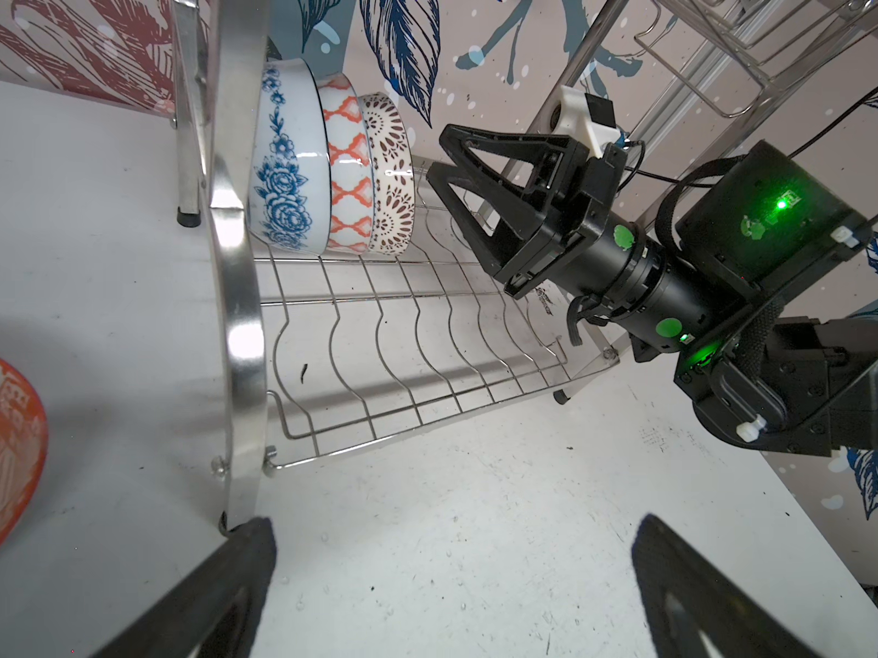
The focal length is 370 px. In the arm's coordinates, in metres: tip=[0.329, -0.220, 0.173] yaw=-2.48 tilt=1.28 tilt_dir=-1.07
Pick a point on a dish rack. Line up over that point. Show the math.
Dish rack: at (371, 348)
Where the gripper would land: (305, 627)
Error right in the picture ≈ 0.008 m
Error up in the picture ≈ 0.178 m
Picture right, in the arm's axes = (cos(yaw), sin(yaw)) = (cos(-2.48), sin(-2.48)) = (-0.789, -0.614)
Picture up, in the arm's axes = (-sin(yaw), cos(yaw)) = (0.614, -0.789)
Move = error right · picture right + error up · picture up = 0.008 · (-0.789, -0.614) + 0.178 · (0.614, -0.789) = (0.103, -0.145) m
New position = tip + move = (0.329, -0.220) + (0.103, -0.145) = (0.432, -0.365) m
Length of the move = √(0.103² + (-0.145)²) = 0.178 m
Lined up before moving (within 0.02 m)? 0.178 ≥ 0.02, so no
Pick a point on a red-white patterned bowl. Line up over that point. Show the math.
Red-white patterned bowl: at (345, 126)
Where the gripper would land: (305, 627)
Error right in the picture ≈ -0.063 m, after correcting for the viewing angle (in raw pixels, the point is right of the landing spot)
Error up in the picture ≈ 0.205 m
Picture right, in the arm's axes = (cos(yaw), sin(yaw)) = (cos(-2.48), sin(-2.48)) = (-0.789, -0.614)
Picture up, in the arm's axes = (-sin(yaw), cos(yaw)) = (0.614, -0.789)
Move = error right · picture right + error up · picture up = -0.063 · (-0.789, -0.614) + 0.205 · (0.614, -0.789) = (0.176, -0.123) m
New position = tip + move = (0.329, -0.220) + (0.176, -0.123) = (0.505, -0.343) m
Length of the move = √(0.176² + (-0.123)²) = 0.215 m
Lined up before moving (within 0.02 m)? 0.215 ≥ 0.02, so no
